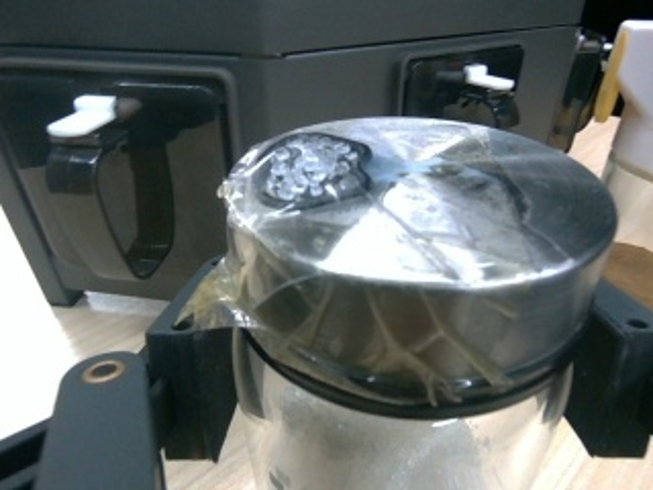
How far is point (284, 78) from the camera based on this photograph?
5.56 inches

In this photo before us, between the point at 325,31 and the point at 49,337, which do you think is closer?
the point at 325,31

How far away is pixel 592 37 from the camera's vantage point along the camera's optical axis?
10.47 inches

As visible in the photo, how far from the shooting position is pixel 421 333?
5.2cm

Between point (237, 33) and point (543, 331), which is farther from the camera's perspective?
point (237, 33)

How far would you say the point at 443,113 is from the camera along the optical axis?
18.5 cm

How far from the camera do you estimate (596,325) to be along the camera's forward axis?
72mm

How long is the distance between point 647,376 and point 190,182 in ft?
0.453

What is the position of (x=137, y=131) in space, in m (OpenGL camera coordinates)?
(-0.060, 0.036, -0.143)

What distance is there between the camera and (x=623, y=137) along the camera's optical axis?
156 millimetres

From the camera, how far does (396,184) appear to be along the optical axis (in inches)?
2.73

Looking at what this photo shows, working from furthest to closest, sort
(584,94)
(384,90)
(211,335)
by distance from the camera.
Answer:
1. (584,94)
2. (384,90)
3. (211,335)

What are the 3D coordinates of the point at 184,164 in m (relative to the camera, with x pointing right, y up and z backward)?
(-0.047, 0.027, -0.151)

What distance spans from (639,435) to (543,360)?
0.029 meters

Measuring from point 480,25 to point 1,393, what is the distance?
0.786ft

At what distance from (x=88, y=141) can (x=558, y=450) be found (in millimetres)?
176

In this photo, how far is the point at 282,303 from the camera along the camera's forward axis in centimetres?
5.8
